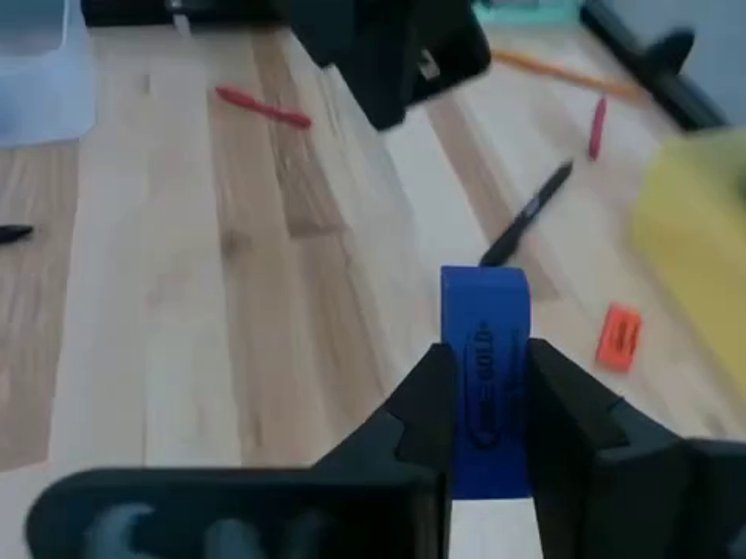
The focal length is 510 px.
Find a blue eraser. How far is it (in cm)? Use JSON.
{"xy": [485, 292], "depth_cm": 11.6}
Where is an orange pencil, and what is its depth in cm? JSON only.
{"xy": [627, 92], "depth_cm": 48.4}
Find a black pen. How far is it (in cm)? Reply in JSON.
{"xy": [502, 249], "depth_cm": 34.5}
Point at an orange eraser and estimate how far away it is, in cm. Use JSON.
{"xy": [623, 323], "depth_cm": 32.1}
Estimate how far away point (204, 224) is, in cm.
33.6
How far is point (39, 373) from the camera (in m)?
0.264
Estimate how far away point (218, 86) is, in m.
0.424
